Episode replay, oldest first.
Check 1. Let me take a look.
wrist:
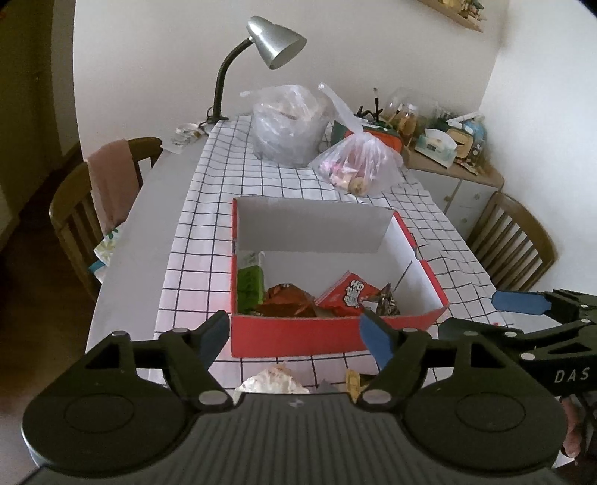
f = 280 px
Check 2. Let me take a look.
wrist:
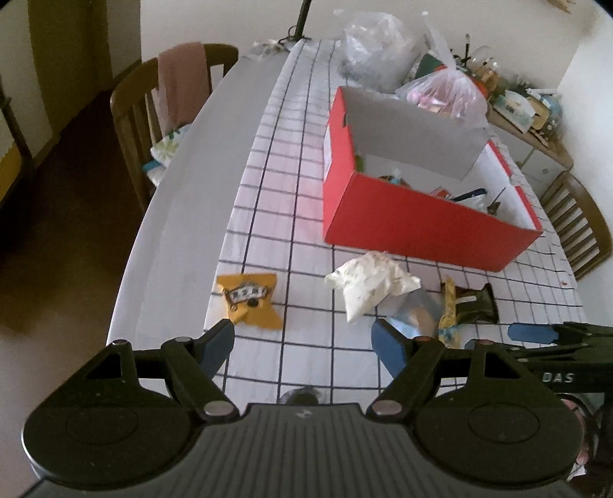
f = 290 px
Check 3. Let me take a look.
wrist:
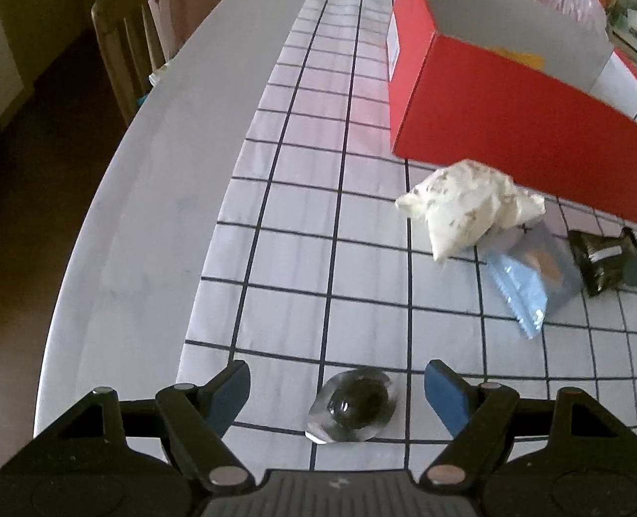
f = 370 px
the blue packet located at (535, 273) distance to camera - 203mm
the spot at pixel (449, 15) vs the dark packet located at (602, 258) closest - The dark packet located at (602, 258)
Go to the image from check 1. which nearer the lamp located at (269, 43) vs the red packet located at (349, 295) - The red packet
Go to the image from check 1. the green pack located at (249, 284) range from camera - 399mm
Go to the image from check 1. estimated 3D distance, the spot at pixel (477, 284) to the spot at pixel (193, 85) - 1106mm
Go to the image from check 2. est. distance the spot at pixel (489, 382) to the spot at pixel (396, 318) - 223mm
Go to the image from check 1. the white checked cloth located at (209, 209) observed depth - 557mm
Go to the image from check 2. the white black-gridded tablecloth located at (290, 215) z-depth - 346mm
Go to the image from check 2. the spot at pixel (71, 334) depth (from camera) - 845mm
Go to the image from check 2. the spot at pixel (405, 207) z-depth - 265mm
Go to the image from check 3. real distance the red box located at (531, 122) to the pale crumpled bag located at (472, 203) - 85mm
